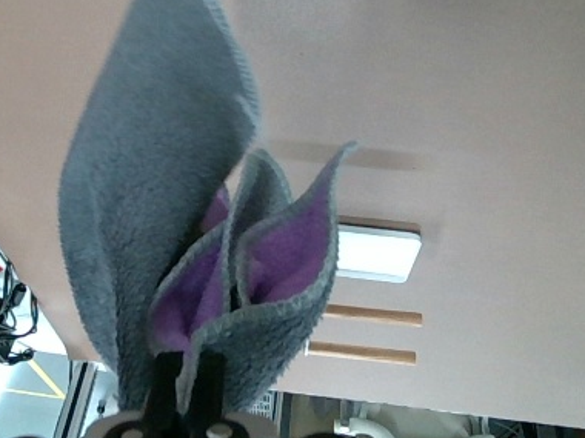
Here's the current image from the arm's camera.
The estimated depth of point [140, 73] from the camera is 0.172 meters.
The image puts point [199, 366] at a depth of 0.153 meters.
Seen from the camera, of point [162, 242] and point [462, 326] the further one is point [462, 326].
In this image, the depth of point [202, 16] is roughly 0.166 meters.
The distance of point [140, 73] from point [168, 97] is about 0.011 meters.
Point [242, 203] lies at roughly 0.186 meters from the camera.
